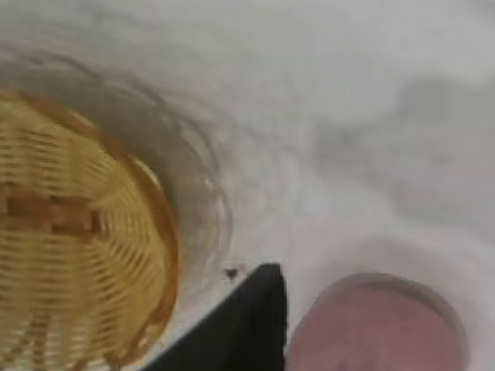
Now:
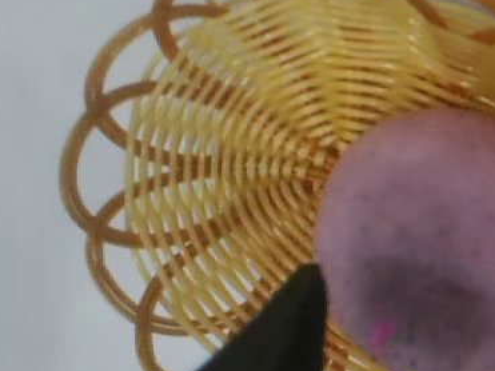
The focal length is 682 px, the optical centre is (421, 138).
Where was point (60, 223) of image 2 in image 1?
out of view
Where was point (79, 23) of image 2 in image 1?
out of view
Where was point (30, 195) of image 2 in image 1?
out of view
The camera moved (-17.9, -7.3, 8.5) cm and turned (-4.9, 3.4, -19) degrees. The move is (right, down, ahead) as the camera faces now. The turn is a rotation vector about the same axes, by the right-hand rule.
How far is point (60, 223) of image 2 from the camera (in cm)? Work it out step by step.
Match in image 1: out of view, so can't triangulate
Depth ≈ 21.9 cm
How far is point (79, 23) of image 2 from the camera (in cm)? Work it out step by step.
Match in image 1: out of view, so can't triangulate
Depth ≈ 20.2 cm
